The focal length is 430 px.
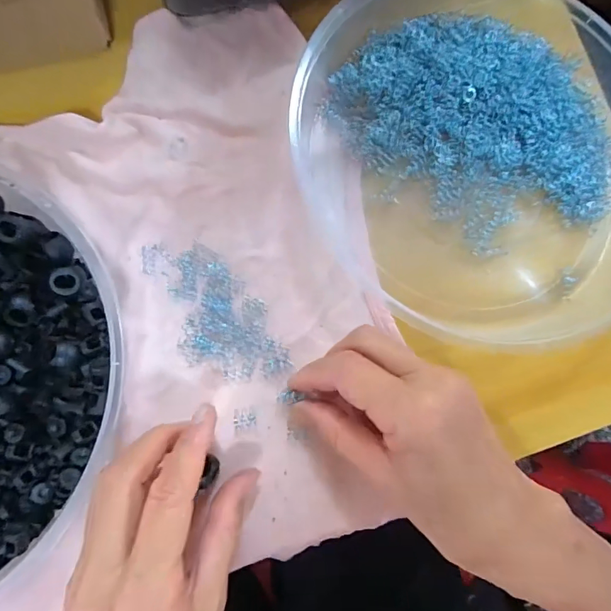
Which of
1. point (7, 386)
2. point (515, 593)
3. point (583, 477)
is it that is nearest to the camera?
point (515, 593)

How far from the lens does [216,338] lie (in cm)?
24.9

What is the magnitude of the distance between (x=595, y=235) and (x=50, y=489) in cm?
34.5

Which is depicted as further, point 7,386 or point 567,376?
point 567,376

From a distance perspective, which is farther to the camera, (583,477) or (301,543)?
(583,477)

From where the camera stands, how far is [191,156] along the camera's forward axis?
268 millimetres

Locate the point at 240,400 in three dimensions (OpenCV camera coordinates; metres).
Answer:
(-0.037, 0.054, 0.247)

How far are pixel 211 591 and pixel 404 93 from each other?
11.41 inches

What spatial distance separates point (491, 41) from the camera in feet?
0.90

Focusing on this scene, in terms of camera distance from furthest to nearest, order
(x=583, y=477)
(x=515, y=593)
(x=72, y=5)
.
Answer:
1. (x=583, y=477)
2. (x=72, y=5)
3. (x=515, y=593)

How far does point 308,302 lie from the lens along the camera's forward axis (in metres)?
0.26

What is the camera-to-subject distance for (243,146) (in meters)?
0.27

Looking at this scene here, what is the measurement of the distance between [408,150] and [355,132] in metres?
0.04

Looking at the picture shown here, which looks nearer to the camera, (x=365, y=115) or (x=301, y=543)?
(x=301, y=543)

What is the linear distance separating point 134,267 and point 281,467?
0.14 meters

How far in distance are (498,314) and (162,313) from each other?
0.646 feet

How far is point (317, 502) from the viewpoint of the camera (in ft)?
0.79

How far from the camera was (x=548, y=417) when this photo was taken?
0.854 ft

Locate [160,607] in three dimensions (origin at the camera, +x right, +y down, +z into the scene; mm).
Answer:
(-56, 117, 170)

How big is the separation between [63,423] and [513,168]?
30.1 cm

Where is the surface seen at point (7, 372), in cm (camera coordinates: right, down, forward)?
(-14.9, 3.3, 22.3)

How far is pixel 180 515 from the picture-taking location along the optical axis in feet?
0.60

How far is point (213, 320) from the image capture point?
250mm
